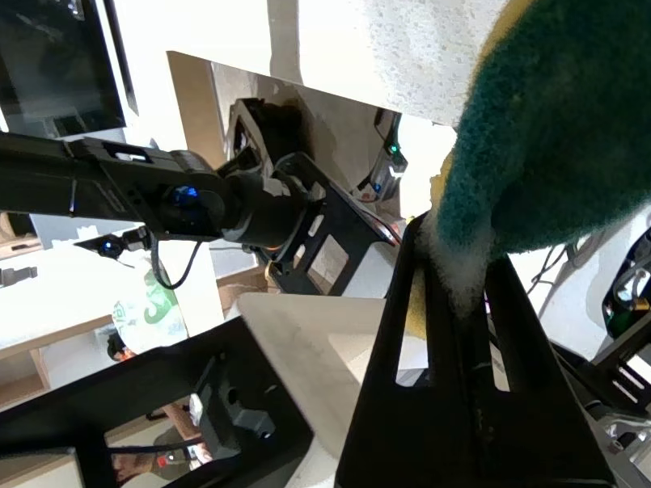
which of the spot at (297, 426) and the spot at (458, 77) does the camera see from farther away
spot at (458, 77)
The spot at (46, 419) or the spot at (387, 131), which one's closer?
spot at (46, 419)
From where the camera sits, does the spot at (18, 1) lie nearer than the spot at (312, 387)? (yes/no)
no
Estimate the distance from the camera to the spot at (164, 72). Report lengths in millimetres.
1151
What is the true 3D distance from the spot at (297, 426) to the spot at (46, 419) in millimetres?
121
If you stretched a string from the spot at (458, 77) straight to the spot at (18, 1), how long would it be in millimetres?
1186
